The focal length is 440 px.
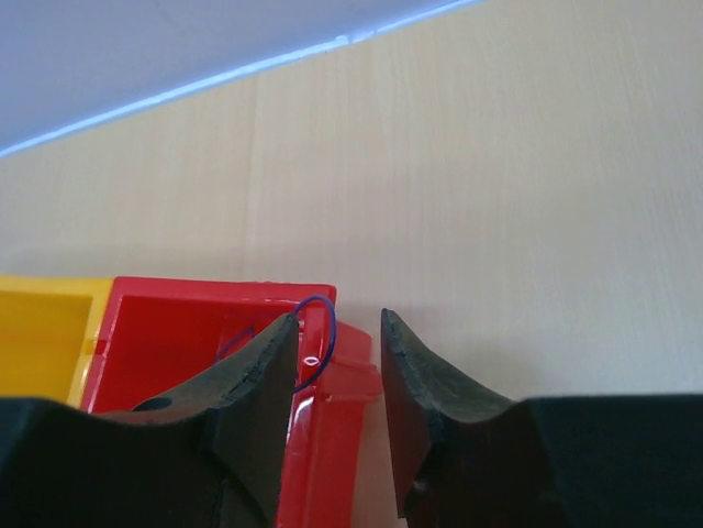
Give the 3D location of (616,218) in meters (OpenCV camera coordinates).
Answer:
(0.128, -0.024, 0.209)

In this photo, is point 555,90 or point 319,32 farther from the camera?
point 319,32

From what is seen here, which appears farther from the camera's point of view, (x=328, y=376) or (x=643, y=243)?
(x=643, y=243)

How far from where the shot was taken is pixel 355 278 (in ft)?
0.83

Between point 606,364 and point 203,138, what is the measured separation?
309mm

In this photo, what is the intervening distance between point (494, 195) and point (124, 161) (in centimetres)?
30.6

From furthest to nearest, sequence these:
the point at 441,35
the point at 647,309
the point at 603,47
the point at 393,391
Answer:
the point at 441,35, the point at 603,47, the point at 647,309, the point at 393,391

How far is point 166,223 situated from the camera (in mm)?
326

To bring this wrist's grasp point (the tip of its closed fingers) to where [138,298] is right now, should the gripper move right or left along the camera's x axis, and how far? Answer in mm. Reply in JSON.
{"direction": "left", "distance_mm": 96}

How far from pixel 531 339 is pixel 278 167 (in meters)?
0.20

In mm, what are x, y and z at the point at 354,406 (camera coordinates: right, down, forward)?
(0, 66, 206)

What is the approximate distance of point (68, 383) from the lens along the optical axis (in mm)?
293

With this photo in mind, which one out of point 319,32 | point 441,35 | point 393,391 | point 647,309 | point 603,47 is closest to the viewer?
point 393,391

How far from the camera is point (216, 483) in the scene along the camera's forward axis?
0.07 meters

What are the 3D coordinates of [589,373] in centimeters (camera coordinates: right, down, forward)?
(10.6, 4.8, 19.4)

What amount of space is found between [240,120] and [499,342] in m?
0.24

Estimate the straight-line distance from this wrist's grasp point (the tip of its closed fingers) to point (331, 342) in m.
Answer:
0.02

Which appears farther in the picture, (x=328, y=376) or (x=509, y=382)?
(x=509, y=382)

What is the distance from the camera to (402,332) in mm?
121

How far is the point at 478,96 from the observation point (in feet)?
0.85

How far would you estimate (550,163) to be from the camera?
0.754 feet

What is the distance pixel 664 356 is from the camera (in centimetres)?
18.6

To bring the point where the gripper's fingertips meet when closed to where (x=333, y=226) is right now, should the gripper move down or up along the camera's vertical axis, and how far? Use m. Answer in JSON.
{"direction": "up", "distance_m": 0.044}

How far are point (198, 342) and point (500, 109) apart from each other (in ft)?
0.70

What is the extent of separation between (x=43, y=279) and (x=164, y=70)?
0.667ft

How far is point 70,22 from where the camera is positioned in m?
0.31

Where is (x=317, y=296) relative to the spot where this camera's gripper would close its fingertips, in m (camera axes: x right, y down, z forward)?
(-0.009, -0.008, 0.019)
